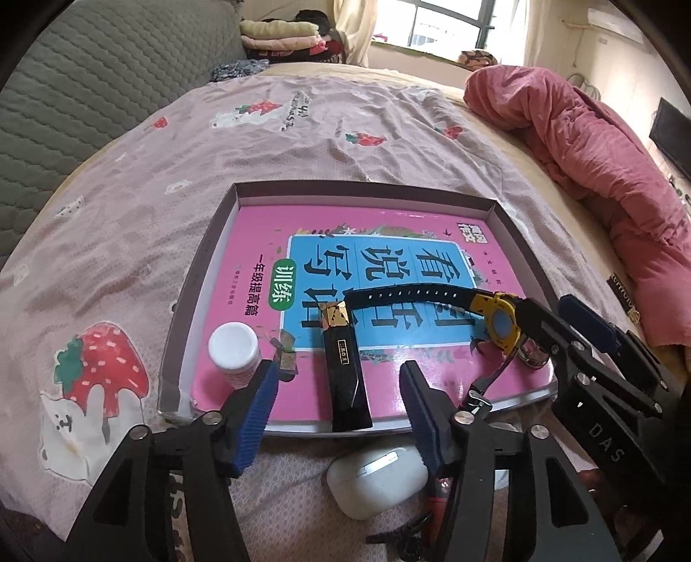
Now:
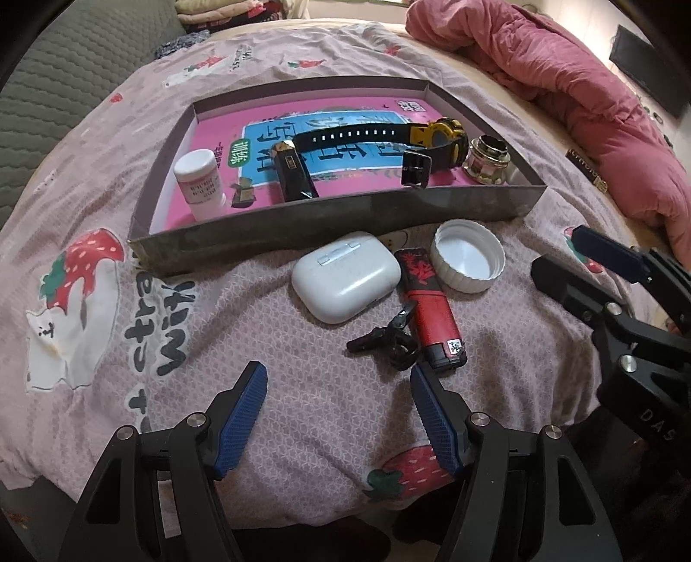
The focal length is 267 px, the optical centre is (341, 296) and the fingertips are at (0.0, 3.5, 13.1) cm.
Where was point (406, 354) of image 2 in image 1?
[412, 557]
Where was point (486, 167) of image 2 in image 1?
[535, 352]
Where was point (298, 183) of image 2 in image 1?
[347, 383]
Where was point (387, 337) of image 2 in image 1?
[401, 540]
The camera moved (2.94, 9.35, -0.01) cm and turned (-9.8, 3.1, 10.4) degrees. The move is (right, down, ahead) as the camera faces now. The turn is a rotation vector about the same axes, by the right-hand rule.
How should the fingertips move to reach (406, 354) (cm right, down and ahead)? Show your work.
In image 1: (412, 557)
Lens distortion: too large to triangulate
Estimated depth ≈ 12.2 cm
Right of the camera ≈ 3.1 cm
Down from the camera ≈ 2.8 cm
From the fingertips = (right, down, depth) - fingertips = (3.1, 2.8, 12.2) - (0.0, 3.5, 13.1) = (3.1, -0.7, -0.9) cm
Between the fingers? maybe
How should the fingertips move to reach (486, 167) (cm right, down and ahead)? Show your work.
In image 1: (535, 352)
Lens distortion: too large to triangulate
Estimated depth ≈ 17.7 cm
Right of the camera ≈ 12.0 cm
Down from the camera ≈ -10.6 cm
From the fingertips = (right, down, depth) - fingertips = (12.0, -10.6, 17.7) - (0.0, 3.5, 13.1) = (12.0, -14.1, 4.6) cm
Between the fingers? no
